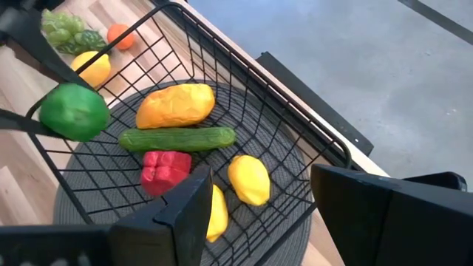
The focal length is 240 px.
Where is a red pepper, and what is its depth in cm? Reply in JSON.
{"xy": [166, 165], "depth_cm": 29.2}
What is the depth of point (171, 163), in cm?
29.6
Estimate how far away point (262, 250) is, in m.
0.319
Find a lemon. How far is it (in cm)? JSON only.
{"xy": [248, 176], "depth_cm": 29.8}
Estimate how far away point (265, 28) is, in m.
1.449
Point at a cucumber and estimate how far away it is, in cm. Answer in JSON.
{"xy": [179, 140], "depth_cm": 33.0}
